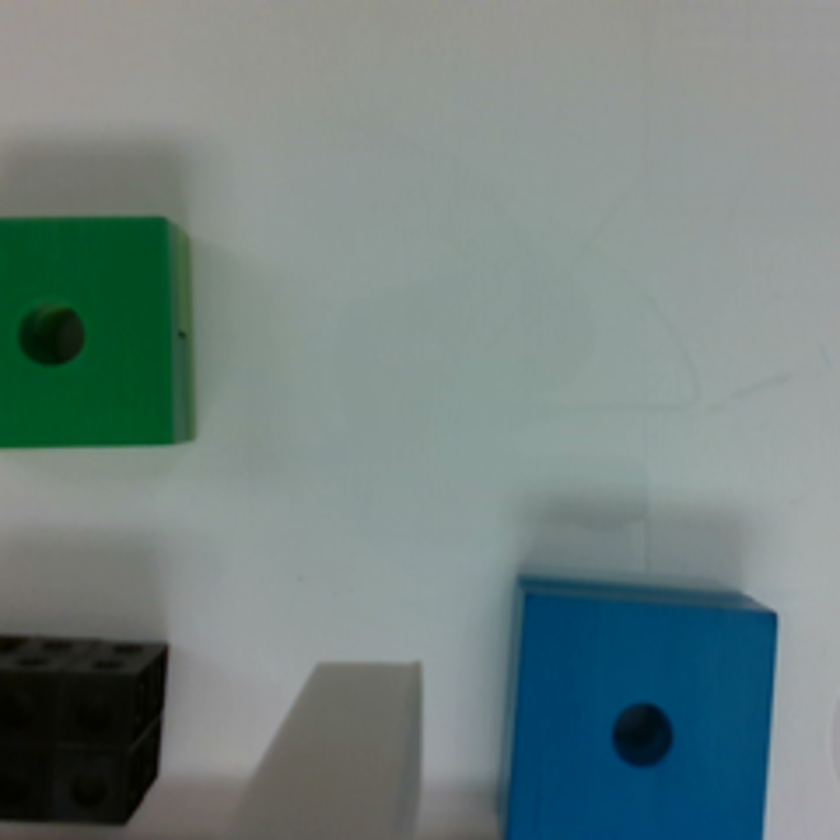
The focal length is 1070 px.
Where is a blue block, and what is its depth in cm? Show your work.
Pixel: (642, 680)
Opposite edges: (511, 705), (769, 723)
Size in pixels = √((769 − 511)² + (723 − 705)²) = 259 px
Real size ≈ 7.0 cm
Distance = focal length × real size ÷ size in pixels = 1070 × 7.0 ÷ 259 = 28.9 cm
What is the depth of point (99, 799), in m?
0.271
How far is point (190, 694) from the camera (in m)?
0.311
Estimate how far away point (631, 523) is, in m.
0.318
